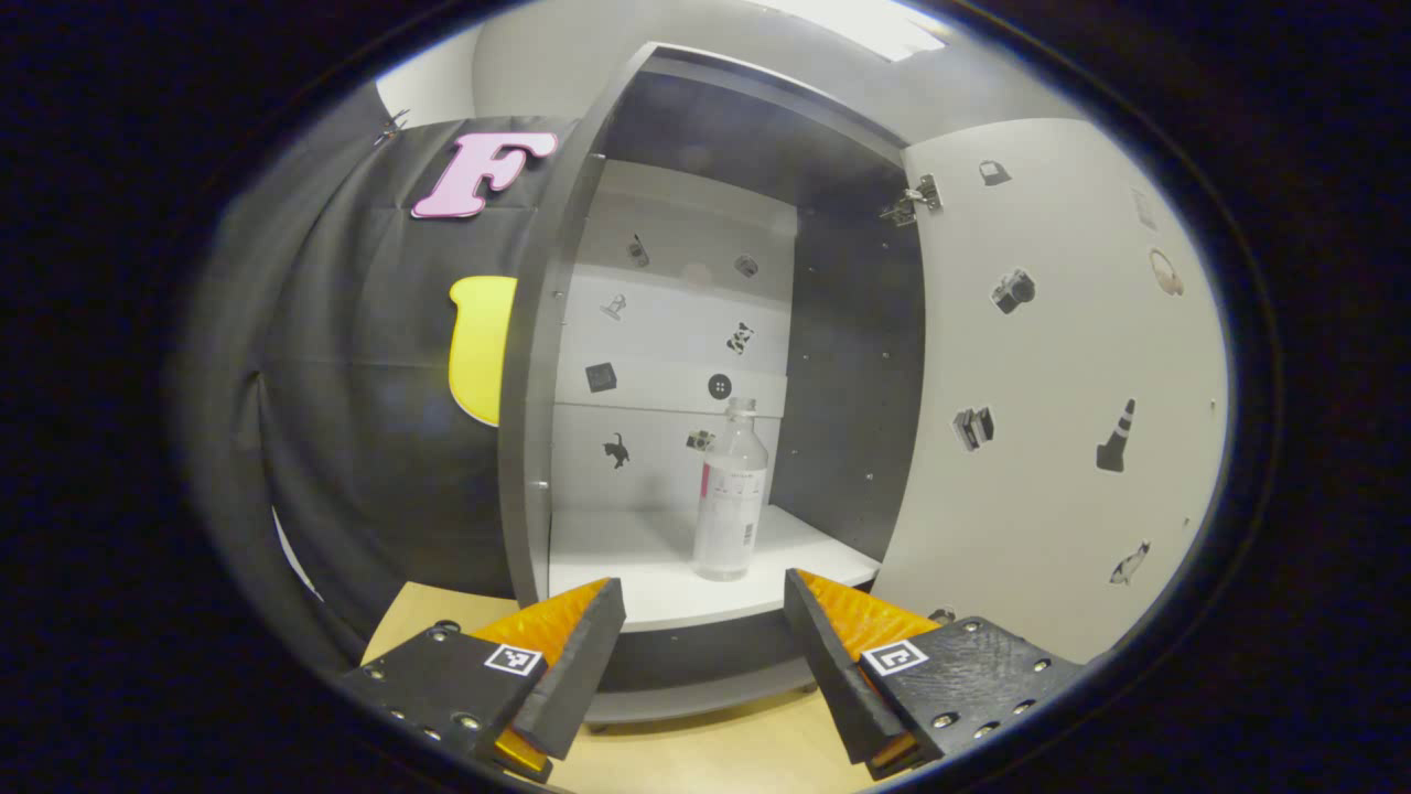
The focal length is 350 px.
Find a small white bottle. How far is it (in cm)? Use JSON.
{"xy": [736, 459], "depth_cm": 36.3}
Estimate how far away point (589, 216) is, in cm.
52.4
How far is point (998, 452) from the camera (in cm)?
28.2
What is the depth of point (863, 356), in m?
0.507
